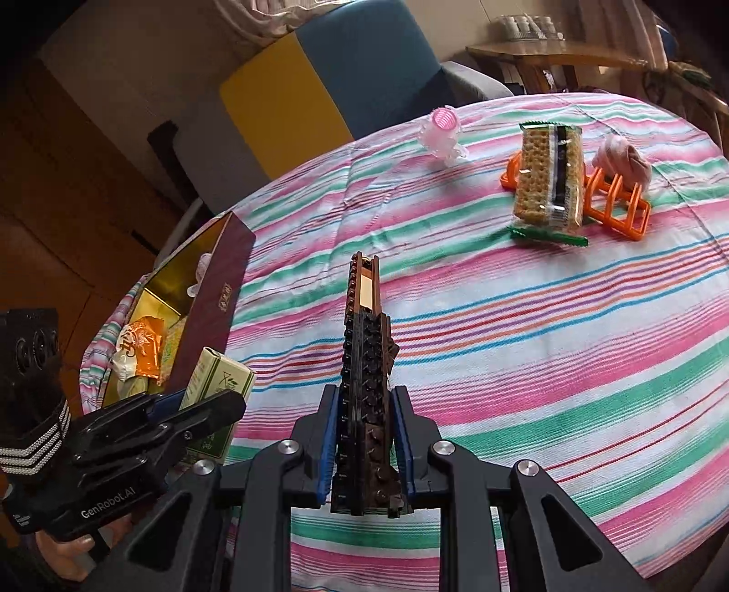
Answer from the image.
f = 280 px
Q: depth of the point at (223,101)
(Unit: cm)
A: 72.8
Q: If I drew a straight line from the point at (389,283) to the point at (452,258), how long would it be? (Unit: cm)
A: 4.9
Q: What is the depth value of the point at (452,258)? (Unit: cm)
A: 19.0
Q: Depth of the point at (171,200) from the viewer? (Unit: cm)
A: 136.5
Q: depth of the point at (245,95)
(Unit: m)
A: 0.711
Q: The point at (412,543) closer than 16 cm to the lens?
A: Yes
